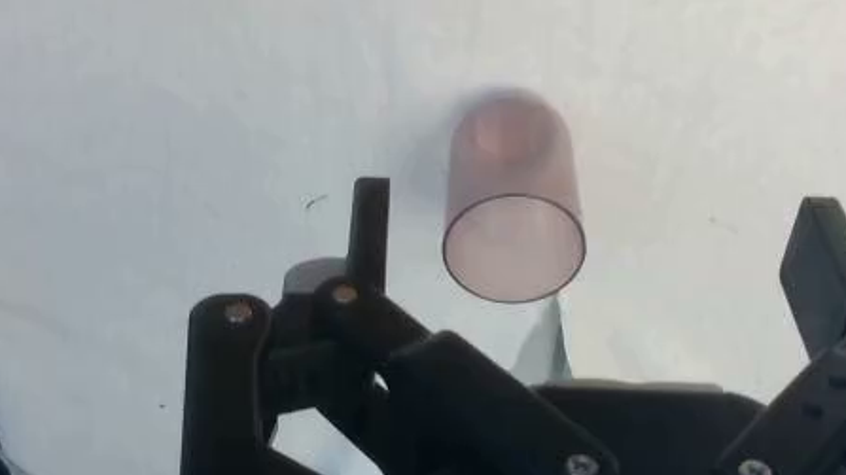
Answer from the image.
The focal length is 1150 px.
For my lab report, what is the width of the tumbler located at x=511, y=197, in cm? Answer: 6.2 cm.
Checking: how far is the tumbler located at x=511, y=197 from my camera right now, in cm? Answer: 53.7 cm.
